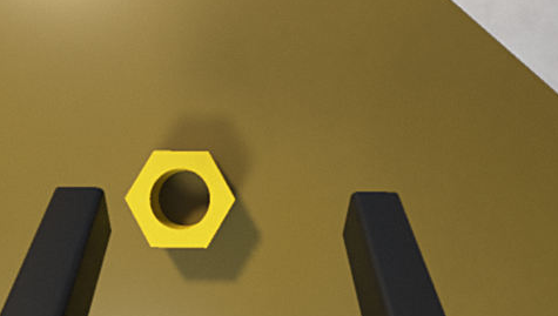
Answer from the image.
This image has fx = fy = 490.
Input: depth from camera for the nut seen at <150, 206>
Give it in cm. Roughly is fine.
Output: 20 centimetres
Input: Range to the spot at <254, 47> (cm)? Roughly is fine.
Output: 22 centimetres
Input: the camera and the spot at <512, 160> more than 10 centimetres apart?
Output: yes
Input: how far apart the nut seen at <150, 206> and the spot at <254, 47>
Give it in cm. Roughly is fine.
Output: 9 centimetres
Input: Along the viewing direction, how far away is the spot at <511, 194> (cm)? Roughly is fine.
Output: 23 centimetres
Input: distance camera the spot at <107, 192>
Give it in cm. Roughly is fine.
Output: 22 centimetres
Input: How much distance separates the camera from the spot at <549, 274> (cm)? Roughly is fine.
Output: 23 centimetres
